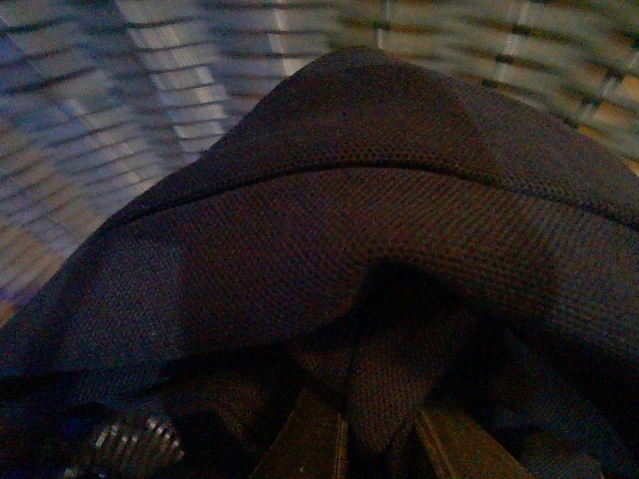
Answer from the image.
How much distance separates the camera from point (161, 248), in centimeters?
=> 7.0 centimeters
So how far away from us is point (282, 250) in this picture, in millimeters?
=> 62 millimeters
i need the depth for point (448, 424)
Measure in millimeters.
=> 68 millimeters
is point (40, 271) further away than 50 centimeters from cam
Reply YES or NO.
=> NO
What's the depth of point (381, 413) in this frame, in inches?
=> 2.7 inches
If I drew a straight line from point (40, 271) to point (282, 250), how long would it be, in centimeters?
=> 21.4 centimeters
